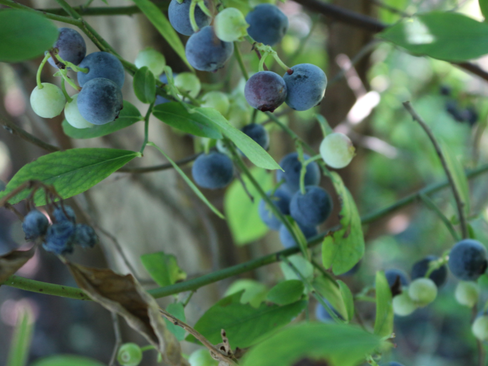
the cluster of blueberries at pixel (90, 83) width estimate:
0.024 metres
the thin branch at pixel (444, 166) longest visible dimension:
0.048 metres
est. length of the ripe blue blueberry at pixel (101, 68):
0.011 metres
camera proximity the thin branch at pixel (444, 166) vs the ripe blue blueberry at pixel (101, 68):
the ripe blue blueberry
